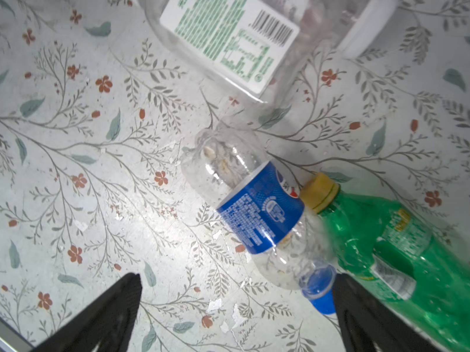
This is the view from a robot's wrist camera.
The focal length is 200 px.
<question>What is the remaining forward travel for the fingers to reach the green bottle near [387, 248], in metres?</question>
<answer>0.05 metres</answer>
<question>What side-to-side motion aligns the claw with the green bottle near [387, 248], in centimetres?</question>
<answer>right by 12 centimetres</answer>
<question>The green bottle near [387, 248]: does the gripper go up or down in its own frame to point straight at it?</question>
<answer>down</answer>
